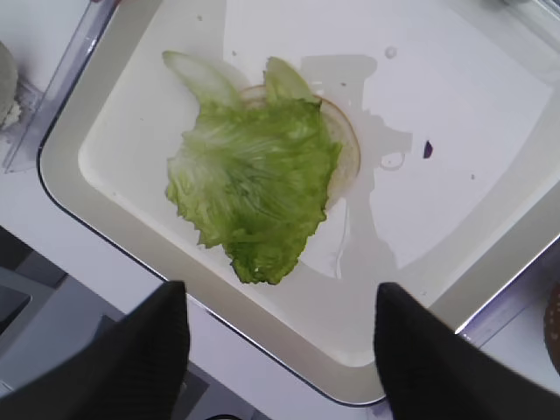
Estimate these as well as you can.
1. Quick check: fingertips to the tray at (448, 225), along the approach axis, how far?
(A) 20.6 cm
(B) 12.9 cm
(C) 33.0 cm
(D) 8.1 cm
(B) 12.9 cm
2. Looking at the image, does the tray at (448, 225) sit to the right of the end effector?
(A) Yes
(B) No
(A) Yes
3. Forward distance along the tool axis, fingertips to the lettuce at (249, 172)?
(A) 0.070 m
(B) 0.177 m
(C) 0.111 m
(C) 0.111 m
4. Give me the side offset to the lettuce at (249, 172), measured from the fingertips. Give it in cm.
left 1.6 cm
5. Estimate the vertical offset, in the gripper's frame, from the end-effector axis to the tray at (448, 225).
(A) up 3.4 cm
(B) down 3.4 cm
(B) down 3.4 cm
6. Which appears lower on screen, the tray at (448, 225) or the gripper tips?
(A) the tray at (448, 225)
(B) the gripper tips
(B) the gripper tips
